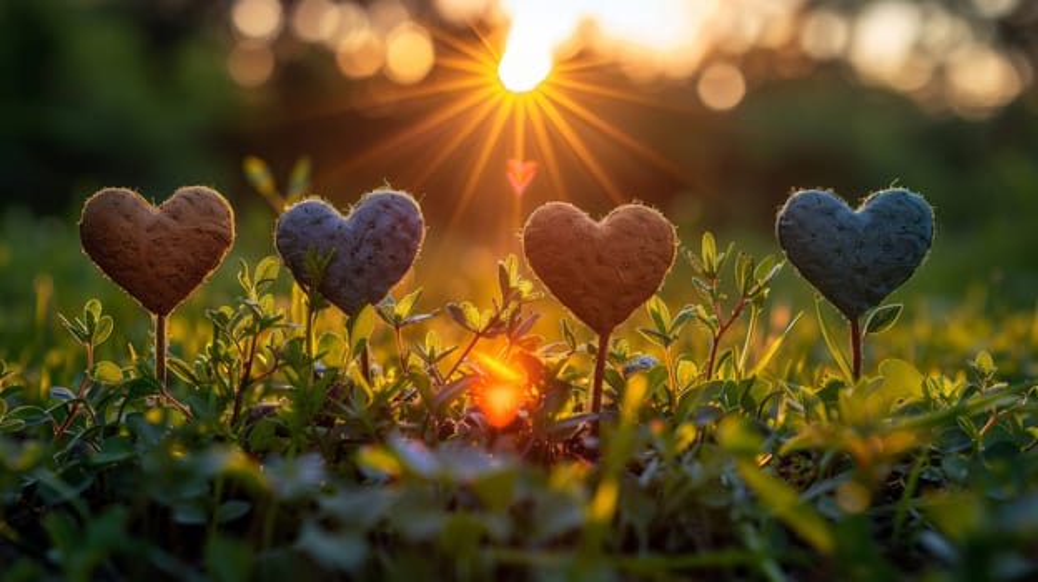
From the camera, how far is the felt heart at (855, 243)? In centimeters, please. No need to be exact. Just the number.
39
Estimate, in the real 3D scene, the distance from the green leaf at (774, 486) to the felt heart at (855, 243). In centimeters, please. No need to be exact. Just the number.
10
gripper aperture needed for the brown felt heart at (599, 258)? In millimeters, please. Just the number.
37
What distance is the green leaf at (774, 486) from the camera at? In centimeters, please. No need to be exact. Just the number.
31
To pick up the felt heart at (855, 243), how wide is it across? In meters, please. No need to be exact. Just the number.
0.04
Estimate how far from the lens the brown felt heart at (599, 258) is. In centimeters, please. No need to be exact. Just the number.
38
